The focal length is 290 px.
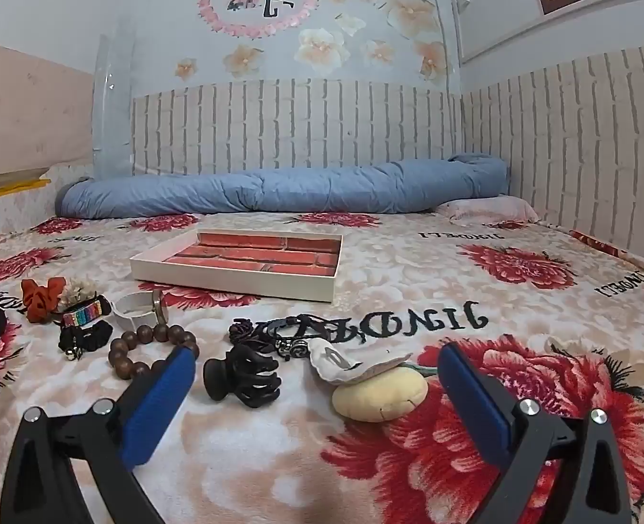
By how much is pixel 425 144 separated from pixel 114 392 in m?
1.629

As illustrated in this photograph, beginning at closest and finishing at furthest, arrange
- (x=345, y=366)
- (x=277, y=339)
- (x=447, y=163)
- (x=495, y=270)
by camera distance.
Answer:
(x=345, y=366), (x=277, y=339), (x=495, y=270), (x=447, y=163)

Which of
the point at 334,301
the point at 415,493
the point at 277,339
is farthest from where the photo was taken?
the point at 334,301

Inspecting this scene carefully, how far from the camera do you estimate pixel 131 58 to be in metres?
1.112

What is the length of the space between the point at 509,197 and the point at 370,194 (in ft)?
1.877

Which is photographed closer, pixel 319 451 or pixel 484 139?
pixel 319 451

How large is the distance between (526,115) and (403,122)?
0.670 m

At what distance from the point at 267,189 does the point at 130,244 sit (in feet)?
1.787

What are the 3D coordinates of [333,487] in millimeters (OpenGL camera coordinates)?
(7, -120, -124)

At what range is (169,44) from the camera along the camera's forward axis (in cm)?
112.4

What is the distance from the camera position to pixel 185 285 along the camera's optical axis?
0.401 meters

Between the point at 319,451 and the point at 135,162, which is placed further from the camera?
the point at 135,162

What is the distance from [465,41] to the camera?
1.162m

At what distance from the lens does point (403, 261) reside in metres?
0.519

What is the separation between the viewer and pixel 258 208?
3.385ft

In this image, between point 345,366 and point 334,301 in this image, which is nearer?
point 345,366

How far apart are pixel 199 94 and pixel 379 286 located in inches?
55.95

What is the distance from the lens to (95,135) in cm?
116.2

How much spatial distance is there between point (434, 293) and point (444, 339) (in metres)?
0.122

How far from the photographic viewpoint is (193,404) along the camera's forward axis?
0.180 m

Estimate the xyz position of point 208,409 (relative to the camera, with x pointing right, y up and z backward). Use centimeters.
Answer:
(-8.0, -10.4, -17.8)

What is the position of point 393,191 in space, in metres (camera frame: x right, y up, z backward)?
(0.264, 0.258, -1.035)

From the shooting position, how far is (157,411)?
0.072m
